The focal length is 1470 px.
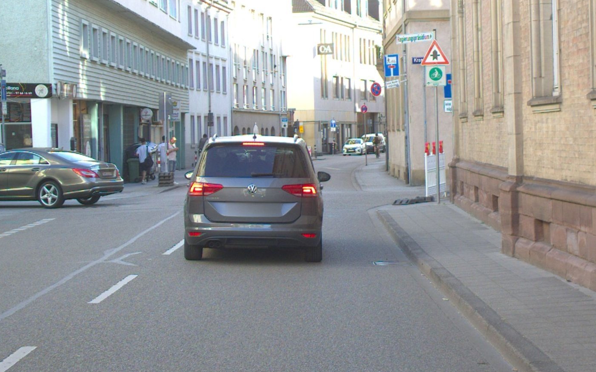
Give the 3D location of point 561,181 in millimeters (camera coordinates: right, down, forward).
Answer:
(2819, -46, 15744)

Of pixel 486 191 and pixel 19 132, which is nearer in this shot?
pixel 486 191

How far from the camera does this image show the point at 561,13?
1629 cm

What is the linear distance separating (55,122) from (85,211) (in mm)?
11715

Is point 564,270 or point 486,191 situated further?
point 486,191

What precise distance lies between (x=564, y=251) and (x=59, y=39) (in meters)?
28.9

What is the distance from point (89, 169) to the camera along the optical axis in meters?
33.8

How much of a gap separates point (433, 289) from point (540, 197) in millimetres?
1855

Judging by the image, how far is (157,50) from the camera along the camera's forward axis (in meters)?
61.2

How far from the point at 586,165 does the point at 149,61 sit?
45.5m

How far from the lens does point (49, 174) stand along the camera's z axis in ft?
113

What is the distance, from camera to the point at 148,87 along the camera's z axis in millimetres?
58473

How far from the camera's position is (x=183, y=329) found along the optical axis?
1189cm

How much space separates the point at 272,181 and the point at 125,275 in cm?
235

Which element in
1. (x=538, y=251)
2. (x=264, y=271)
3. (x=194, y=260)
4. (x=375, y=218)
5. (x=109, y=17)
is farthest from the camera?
(x=109, y=17)

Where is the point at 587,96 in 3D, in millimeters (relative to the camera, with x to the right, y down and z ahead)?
(2832, -878, 14422)

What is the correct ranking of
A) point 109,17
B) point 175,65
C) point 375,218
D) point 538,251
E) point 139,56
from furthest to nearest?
point 175,65 > point 139,56 > point 109,17 > point 375,218 > point 538,251

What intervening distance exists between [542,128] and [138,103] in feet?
140

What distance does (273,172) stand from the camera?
17921mm

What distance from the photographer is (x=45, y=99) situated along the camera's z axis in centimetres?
4227

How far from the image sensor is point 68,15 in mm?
42569

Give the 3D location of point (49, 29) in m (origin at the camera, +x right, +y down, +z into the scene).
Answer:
(-7.20, -4.50, 42.23)

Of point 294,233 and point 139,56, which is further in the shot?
point 139,56
